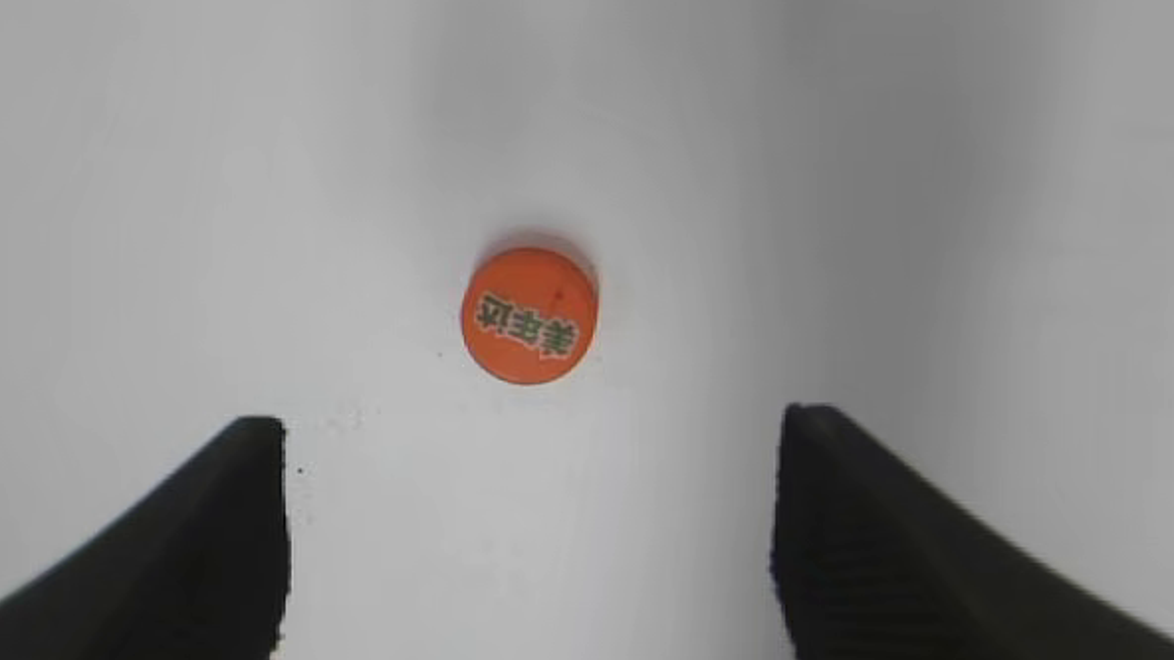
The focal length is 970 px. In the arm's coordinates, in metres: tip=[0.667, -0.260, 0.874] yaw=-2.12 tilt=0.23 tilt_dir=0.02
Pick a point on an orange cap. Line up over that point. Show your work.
Orange cap: at (528, 314)
Spot straight below the gripper: (577, 313)
Error right in the picture ≈ -0.011 m
Error up in the picture ≈ 0.000 m
Picture right, in the arm's axes = (cos(yaw), sin(yaw)) = (cos(-2.12), sin(-2.12)) = (-0.522, -0.853)
Picture up, in the arm's axes = (-sin(yaw), cos(yaw)) = (0.853, -0.522)
Move = error right * picture right + error up * picture up = -0.011 * (-0.522, -0.853) + 0.000 * (0.853, -0.522) = (0.006, 0.009) m
New position = tip + move = (0.667, -0.260) + (0.006, 0.009) = (0.673, -0.251) m
Length of the move = sqrt(0.006^2 + 0.009^2) = 0.011 m
Lined up already (within 0.02 m)? 0.011 < 0.02, so yes
